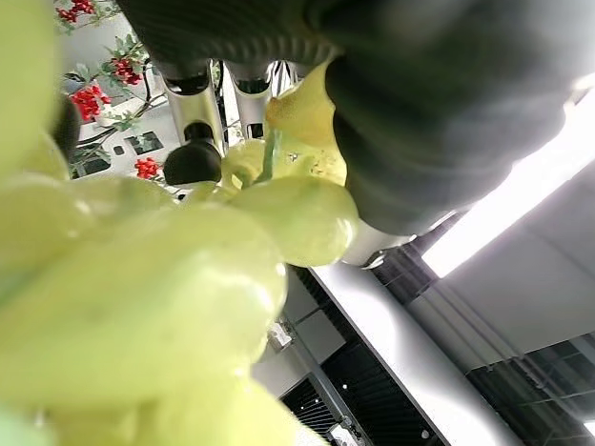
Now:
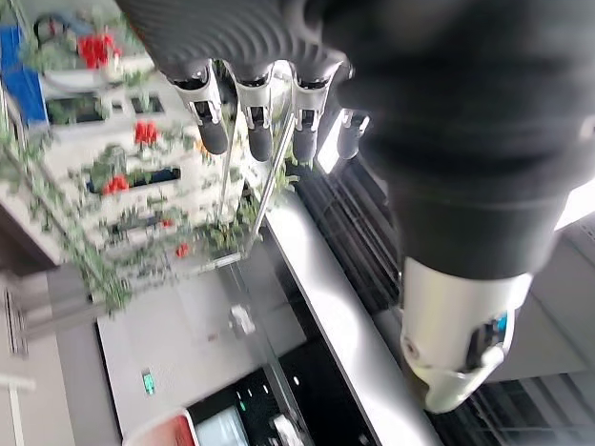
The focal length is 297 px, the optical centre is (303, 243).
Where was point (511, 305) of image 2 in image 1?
moved
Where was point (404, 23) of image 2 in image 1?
on the gripper
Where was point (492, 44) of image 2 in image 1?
on the gripper
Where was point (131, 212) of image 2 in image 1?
hidden
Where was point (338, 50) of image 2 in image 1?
on the gripper
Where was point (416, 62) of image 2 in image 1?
on the gripper
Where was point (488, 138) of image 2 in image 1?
on the gripper
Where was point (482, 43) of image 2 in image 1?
on the gripper
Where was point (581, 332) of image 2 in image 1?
out of view
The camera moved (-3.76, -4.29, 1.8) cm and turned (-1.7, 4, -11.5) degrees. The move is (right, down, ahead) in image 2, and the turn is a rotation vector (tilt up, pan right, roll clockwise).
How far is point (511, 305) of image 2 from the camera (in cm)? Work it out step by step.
Match in image 1: it moved, so can't triangulate
Estimated depth ~ 7.8 cm
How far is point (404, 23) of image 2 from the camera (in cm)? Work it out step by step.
Match in image 1: it moves with the camera, so can't triangulate
Estimated depth ~ 5.2 cm
